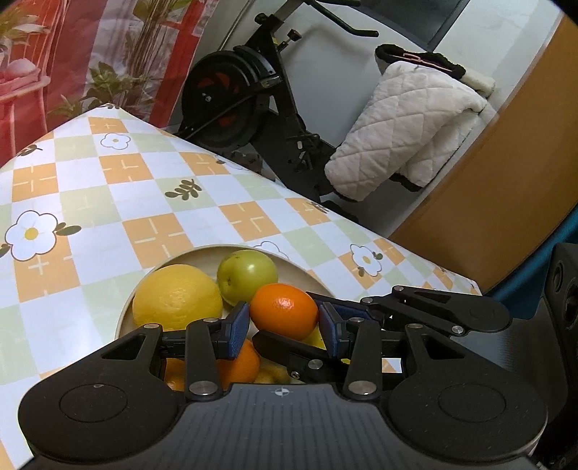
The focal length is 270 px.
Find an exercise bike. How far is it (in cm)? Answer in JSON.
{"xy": [227, 92], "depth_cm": 96.5}
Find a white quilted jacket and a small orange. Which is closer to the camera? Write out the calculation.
White quilted jacket: at (420, 113), depth ≈ 57.6 cm
Small orange: at (281, 309), depth ≈ 14.5 cm
Compare the depths: 14.5 < 57.6
Closer to the camera: small orange
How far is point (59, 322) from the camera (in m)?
0.132
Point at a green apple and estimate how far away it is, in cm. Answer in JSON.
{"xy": [245, 270], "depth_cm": 19.1}
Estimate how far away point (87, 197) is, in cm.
20.6
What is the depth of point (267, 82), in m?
0.875
